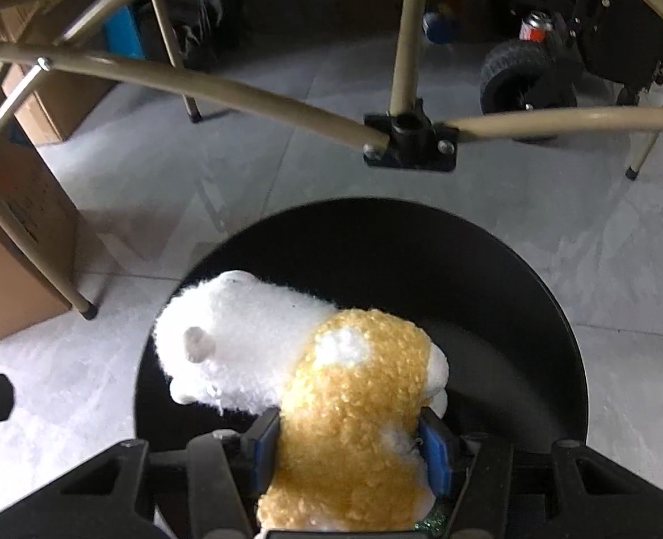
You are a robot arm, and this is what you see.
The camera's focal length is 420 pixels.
Please tell me the depth of the spot at (419, 142) as seen from the camera. [meters] A rough figure will do.

Looks like 0.21 m.

Farther one, the round black bin @ (462, 270) or the spot at (38, 451)?

The spot at (38, 451) is more distant.

Could you estimate how far the spot at (376, 262) is from the camera, in meters? A rough figure will do.

Looks like 0.28 m.

How much distance lies between the spot at (38, 451) and the round black bin @ (462, 270), point to point, in meters? A rough figure will do.

~0.56 m

Camera distance of the spot at (115, 88), in meters? A rough figure will do.

Its depth is about 0.90 m.

Distance from camera: which is greater, the spot at (288, 245) or the spot at (472, 38)?

I'd go with the spot at (472, 38).

Checking: how far is the spot at (387, 504) from my camera right now, in meters? A rough figure will do.

About 0.10 m.

